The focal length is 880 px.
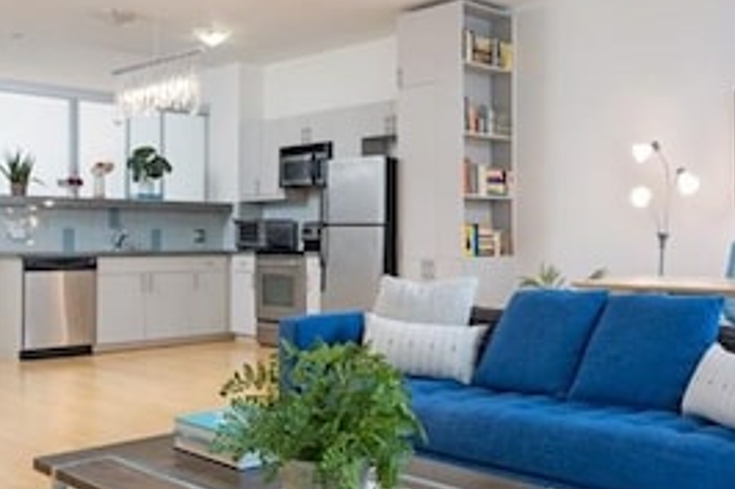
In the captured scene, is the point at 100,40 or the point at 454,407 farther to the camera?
the point at 100,40

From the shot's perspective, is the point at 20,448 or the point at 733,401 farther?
the point at 20,448

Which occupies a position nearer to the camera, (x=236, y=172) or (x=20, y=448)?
(x=20, y=448)

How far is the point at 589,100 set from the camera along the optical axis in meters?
6.02

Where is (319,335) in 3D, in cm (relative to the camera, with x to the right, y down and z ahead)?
(-19, 38, 370)

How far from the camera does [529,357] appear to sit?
3284mm

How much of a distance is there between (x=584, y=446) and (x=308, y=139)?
605cm

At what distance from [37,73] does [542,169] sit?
539cm

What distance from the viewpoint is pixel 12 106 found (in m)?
9.44

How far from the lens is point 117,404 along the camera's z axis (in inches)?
213

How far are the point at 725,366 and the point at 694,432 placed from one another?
0.78 feet

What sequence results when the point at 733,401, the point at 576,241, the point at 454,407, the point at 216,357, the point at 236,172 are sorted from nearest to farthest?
the point at 733,401
the point at 454,407
the point at 576,241
the point at 216,357
the point at 236,172

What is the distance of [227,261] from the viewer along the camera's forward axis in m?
8.93

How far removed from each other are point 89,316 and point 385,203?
2939 mm

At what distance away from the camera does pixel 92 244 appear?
8.94m

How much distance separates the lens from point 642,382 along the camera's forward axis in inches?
114

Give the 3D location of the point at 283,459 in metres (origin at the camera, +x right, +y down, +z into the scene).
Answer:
(-0.17, 0.45, 1.85)

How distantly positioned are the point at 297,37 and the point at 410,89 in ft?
5.27

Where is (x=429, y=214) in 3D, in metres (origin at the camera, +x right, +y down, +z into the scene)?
(0.47, -0.22, 6.40)

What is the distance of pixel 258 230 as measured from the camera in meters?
9.01

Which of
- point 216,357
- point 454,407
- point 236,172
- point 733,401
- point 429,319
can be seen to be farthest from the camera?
point 236,172

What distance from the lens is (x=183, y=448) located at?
2.57m

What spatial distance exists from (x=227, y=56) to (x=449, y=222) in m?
3.48
